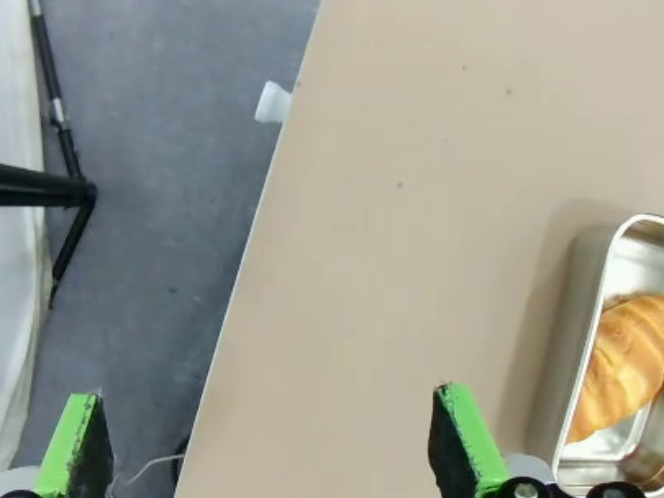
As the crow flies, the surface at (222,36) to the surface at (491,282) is 956 millimetres.
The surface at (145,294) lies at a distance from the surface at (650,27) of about 1039 millimetres.
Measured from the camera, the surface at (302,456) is 355 millimetres away.
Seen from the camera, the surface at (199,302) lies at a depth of 1188 millimetres.
